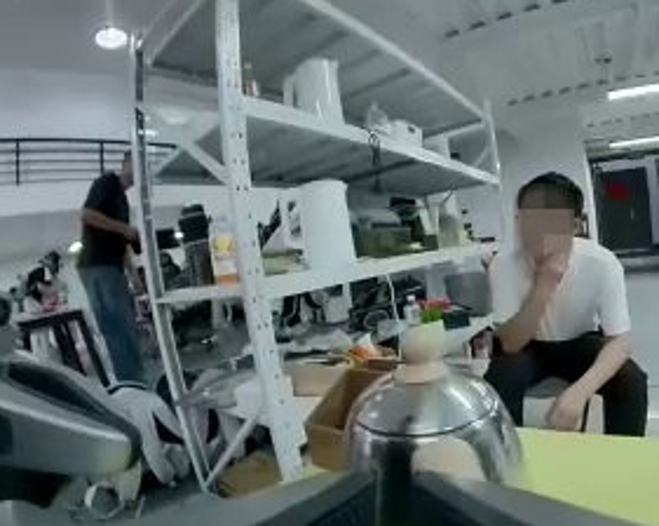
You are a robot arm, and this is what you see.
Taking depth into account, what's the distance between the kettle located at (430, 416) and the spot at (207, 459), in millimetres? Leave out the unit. 1310
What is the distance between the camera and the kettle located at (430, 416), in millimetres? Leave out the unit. 185
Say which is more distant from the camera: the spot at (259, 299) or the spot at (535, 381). spot at (535, 381)
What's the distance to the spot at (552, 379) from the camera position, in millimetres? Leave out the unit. 1186
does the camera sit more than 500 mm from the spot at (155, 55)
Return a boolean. True
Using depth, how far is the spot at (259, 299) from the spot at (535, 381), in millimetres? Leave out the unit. 1080
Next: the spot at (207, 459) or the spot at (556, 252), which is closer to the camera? spot at (556, 252)
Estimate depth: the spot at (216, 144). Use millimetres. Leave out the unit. 973
